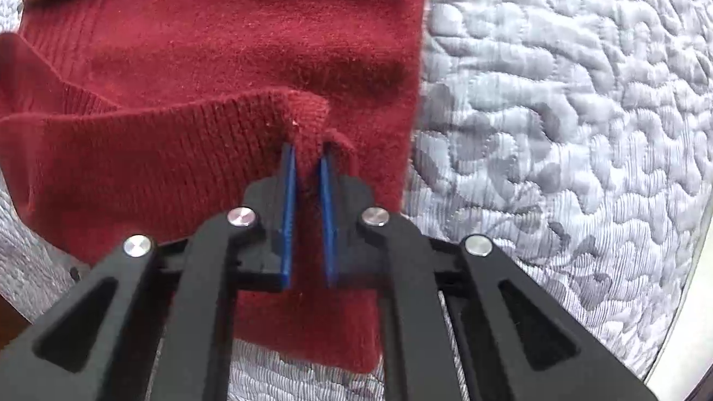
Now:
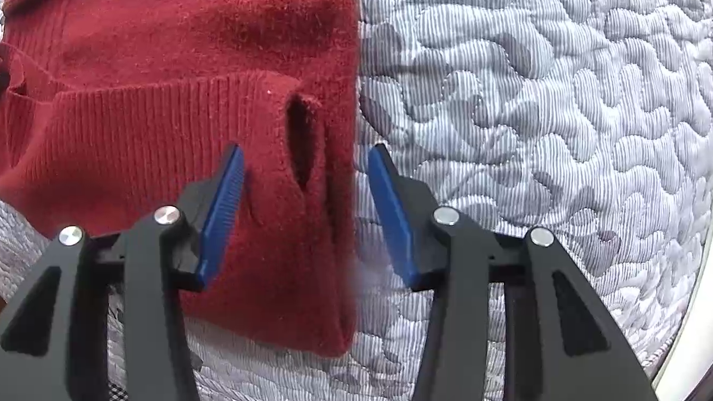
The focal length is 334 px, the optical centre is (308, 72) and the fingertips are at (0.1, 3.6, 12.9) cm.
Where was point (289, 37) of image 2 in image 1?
[354, 88]
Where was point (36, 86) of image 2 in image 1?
[59, 89]
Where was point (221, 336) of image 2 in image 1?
[243, 350]
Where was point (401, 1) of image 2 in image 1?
[458, 65]
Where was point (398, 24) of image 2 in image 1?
[453, 86]
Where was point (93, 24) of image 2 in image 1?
[130, 36]
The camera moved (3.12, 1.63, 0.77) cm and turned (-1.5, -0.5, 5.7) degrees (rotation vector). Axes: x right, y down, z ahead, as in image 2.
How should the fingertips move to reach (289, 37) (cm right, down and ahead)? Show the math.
Match in image 1: (354, 88)
Lens distortion: small
Without the rotation = (354, 88) rotated by (1.5, 0.5, -5.7) degrees = (358, 74)
Shift in x = 358 - 289 = 69 px
Pixels from centre = 358 - 308 = 50 px
Depth = (focal length × move right - pixels from centre × move ahead) / shift = (334 × 3.12 - 50 × 0.77) / 69 = (1042.08 - 38.5) / 69 = 1003.58 / 69 = 14.5 cm
Right of the camera = (x - centre x) × depth / focal length = (289 - 308) × 14.5 / 334 = -0.8 cm
Down from the camera = (y - centre y) × depth / focal length = (37 - 72) × 14.5 / 334 = -1.5 cm
Offset = (right, down, depth) - fingertips = (-0.8, -1.5, 14.5) - (0.1, 3.6, 12.9) = (-0.9, -5.1, 1.6) cm
Between the fingers? no
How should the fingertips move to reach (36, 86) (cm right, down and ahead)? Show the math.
Match in image 1: (59, 89)
Lens distortion: too large to triangulate
Depth ≈ 22.5 cm
Right of the camera ≈ -24.2 cm
Down from the camera ≈ 1.3 cm
Offset = (right, down, depth) - fingertips = (-24.2, 1.3, 22.5) - (0.1, 3.6, 12.9) = (-24.3, -2.3, 9.6) cm
Between the fingers? no
